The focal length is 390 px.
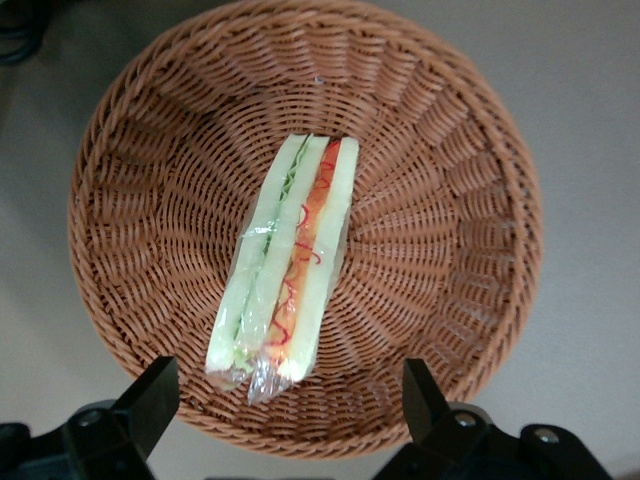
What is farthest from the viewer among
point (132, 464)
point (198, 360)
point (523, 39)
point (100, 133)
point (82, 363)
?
point (82, 363)

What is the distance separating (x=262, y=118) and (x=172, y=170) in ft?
0.248

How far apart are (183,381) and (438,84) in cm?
26.2

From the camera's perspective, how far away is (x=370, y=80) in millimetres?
241

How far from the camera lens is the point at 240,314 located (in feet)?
0.592

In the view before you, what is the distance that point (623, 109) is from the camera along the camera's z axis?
0.839 ft

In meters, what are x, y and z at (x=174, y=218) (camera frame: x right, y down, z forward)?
(-0.109, -0.020, 0.283)

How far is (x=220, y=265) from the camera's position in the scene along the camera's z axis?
0.288 meters

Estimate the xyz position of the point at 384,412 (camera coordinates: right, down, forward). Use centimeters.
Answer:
(4.3, 11.6, 26.8)

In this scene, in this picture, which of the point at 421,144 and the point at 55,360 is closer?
the point at 421,144

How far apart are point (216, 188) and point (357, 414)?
0.190m

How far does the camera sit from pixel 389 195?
0.864 ft

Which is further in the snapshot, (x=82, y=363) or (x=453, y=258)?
(x=82, y=363)

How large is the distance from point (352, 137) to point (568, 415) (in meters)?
0.275

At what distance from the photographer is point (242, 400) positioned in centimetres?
29.1

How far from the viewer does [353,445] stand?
10.33 inches

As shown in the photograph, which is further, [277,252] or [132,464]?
[277,252]

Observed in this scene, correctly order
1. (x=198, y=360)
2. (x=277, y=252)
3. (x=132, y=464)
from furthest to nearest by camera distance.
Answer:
(x=198, y=360)
(x=277, y=252)
(x=132, y=464)

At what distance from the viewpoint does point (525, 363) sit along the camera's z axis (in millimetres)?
299

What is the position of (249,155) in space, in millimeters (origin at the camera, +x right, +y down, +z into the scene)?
(-51, -62, 267)

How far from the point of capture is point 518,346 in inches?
11.70

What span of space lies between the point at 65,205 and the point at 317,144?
0.214 meters

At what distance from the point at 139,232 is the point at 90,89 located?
113mm
